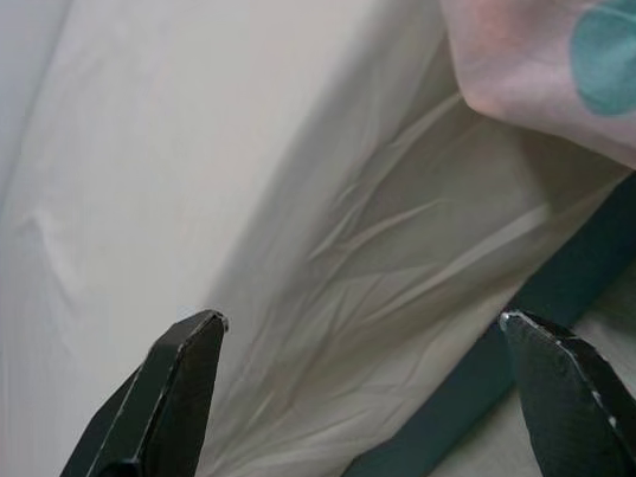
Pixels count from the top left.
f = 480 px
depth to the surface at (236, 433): 35.5 centimeters
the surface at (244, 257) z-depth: 28.5 centimeters
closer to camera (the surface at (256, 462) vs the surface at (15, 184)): The surface at (256, 462)
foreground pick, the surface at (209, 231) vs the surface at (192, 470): The surface at (192, 470)
